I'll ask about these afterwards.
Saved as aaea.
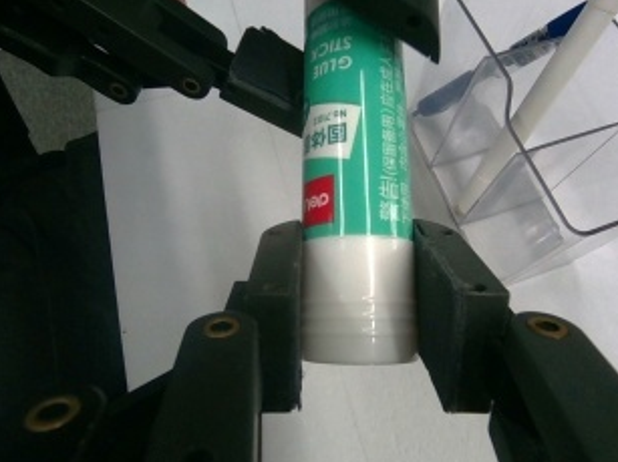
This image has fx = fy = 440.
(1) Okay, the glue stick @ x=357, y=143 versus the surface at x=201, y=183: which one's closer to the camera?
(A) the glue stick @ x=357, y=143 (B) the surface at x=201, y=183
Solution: A
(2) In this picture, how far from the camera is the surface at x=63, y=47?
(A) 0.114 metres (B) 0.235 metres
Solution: A
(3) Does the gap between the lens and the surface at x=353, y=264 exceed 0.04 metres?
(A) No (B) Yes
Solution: B
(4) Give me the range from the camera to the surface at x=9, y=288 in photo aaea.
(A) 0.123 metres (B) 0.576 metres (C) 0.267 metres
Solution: C
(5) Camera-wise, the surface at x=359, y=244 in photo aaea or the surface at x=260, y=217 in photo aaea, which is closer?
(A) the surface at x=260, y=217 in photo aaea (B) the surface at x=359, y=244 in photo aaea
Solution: B
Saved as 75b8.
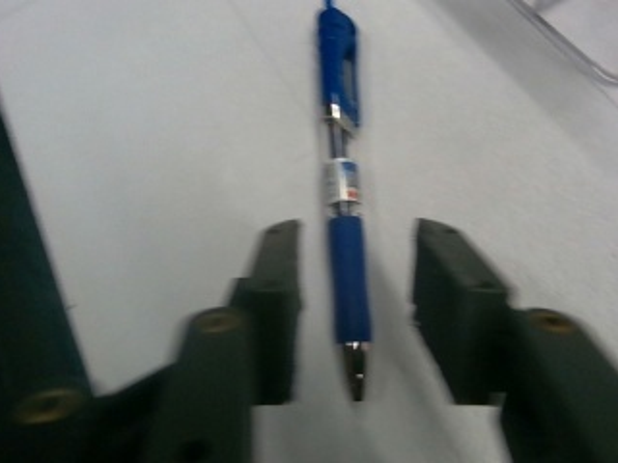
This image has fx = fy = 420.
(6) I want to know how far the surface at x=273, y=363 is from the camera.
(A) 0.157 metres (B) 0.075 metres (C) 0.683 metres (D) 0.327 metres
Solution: B
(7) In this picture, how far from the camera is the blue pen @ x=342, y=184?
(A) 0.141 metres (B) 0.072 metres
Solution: A
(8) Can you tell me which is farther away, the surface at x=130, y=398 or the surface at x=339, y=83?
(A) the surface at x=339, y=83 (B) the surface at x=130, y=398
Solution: A
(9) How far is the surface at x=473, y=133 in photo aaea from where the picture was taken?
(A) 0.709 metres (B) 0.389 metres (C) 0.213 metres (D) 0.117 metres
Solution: C
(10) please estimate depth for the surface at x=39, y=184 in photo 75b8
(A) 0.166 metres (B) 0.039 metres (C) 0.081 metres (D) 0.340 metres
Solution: A
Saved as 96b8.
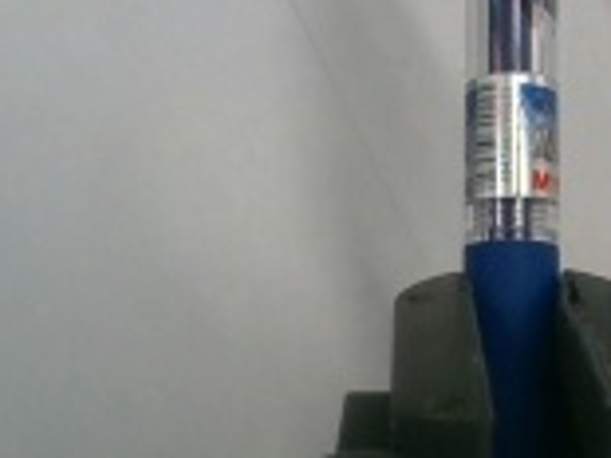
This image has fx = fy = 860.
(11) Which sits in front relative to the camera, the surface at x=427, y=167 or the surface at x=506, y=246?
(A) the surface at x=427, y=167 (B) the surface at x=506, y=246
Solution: B
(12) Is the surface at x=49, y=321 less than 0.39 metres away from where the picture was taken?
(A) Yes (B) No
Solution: A
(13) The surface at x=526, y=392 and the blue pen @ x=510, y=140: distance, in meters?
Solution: 0.026 metres.
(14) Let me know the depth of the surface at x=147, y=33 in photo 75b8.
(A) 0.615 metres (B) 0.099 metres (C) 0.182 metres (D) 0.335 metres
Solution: C
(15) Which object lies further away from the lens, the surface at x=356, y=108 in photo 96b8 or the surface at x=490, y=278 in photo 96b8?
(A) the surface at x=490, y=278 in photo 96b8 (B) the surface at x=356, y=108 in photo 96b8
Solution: B
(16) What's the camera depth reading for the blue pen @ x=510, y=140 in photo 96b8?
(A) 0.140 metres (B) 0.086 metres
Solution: B
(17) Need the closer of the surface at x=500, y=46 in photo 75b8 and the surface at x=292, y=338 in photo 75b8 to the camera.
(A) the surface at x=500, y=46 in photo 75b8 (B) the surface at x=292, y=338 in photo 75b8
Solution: B
